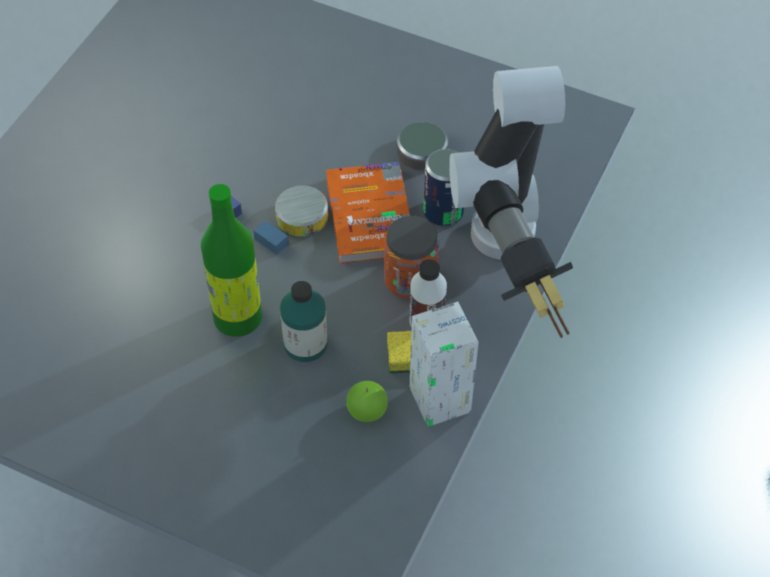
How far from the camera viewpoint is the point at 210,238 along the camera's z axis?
1.942 meters

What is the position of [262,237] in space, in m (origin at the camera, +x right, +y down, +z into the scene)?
(-0.196, -0.082, 2.188)

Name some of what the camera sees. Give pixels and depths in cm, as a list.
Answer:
- jar (407, 252): 205.6 cm
- bottle (304, 323): 199.6 cm

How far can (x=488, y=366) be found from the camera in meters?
2.075

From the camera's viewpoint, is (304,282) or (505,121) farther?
(304,282)

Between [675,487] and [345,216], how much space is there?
0.898 metres

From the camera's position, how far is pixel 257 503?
193.9 centimetres

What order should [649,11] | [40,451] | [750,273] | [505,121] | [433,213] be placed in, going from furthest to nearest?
[649,11]
[750,273]
[433,213]
[40,451]
[505,121]

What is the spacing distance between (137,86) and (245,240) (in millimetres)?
588

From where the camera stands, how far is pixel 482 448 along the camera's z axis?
2678 millimetres

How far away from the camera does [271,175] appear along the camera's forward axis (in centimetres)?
229.3

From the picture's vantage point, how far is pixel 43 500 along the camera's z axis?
8.556 ft

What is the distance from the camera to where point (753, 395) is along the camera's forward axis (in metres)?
2.751

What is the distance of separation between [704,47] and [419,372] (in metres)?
1.702

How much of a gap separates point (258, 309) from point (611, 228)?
3.784 ft

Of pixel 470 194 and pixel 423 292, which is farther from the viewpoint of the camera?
pixel 423 292

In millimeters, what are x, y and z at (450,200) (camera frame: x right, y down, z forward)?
(103, -139, 2175)

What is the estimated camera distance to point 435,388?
6.337ft
